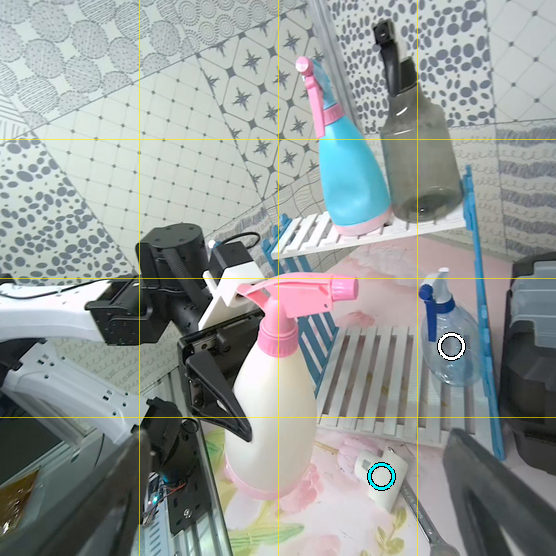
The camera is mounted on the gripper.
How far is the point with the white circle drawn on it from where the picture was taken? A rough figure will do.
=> Approximately 17 inches
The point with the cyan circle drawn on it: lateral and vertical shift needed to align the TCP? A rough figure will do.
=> Right 4 inches and down 13 inches
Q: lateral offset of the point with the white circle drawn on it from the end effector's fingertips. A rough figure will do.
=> Right 9 inches
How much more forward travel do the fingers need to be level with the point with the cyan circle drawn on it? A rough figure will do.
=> Approximately 8 inches
